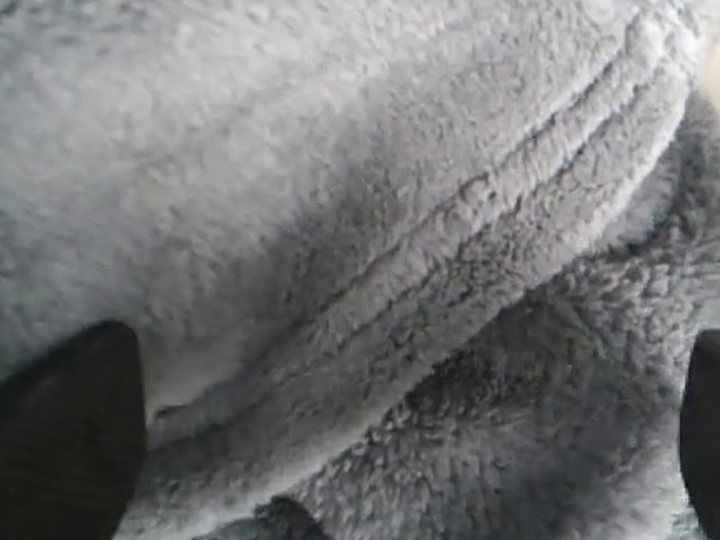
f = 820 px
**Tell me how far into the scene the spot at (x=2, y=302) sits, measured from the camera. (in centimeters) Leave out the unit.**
11.3

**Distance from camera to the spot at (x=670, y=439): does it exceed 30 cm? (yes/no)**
no

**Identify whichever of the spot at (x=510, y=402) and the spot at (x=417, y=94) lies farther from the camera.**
spot at (x=510, y=402)

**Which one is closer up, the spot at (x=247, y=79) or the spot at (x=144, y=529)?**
spot at (x=247, y=79)

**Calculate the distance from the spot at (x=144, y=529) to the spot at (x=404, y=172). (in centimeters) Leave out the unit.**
7.0

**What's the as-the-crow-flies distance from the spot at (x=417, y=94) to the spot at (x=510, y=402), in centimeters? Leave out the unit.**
5.6

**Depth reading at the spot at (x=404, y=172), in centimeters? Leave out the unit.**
12.8

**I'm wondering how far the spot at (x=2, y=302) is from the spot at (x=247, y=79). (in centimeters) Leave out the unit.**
4.4

